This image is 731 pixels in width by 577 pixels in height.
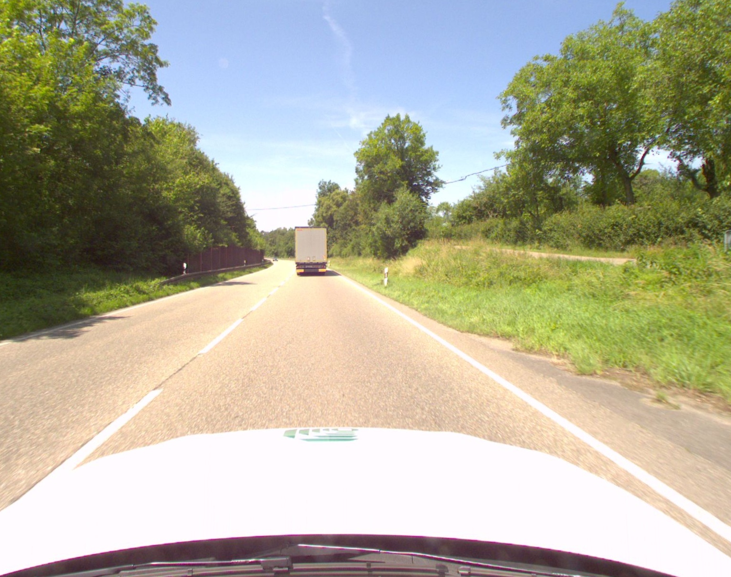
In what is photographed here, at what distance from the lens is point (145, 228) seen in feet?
96.3

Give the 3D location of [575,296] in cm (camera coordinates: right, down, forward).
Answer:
(417, 13, 1002)

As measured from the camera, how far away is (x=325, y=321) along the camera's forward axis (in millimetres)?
10811

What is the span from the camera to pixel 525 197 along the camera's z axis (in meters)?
38.8

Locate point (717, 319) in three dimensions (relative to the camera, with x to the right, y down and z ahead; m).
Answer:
(4.98, 0.41, 7.34)

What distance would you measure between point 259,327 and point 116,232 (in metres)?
17.2

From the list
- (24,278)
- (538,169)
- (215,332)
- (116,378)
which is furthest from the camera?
(538,169)

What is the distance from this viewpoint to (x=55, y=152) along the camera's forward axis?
18590mm

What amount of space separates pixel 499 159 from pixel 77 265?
27.7 m

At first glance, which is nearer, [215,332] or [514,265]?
[215,332]

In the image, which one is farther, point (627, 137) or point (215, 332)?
point (627, 137)

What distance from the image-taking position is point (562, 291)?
35.8 feet

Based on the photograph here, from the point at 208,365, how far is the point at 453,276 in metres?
15.9

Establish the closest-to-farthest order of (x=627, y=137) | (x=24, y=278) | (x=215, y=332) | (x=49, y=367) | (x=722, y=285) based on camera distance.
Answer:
(x=49, y=367), (x=722, y=285), (x=215, y=332), (x=24, y=278), (x=627, y=137)

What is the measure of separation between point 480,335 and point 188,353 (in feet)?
17.4

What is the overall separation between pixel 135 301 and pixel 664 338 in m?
14.7

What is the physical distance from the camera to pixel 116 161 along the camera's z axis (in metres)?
22.8

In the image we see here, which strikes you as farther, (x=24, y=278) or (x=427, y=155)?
(x=427, y=155)

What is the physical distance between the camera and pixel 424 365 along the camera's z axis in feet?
21.9

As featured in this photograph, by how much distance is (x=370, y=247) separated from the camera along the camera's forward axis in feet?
189

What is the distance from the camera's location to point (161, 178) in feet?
92.4

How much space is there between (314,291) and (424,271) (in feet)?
24.8

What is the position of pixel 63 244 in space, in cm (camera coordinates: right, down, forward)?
(-1323, -185, 1880)
